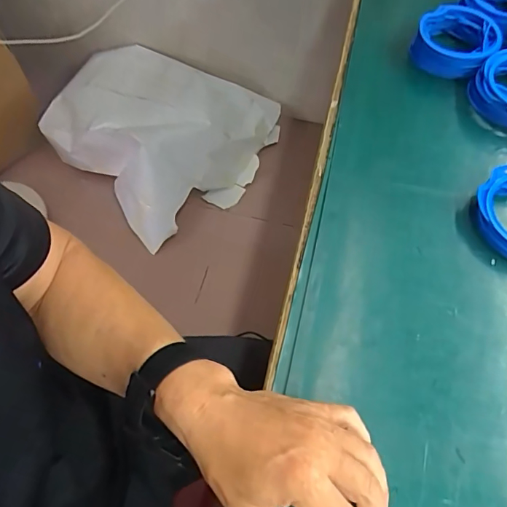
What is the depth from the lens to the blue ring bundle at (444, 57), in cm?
54.3
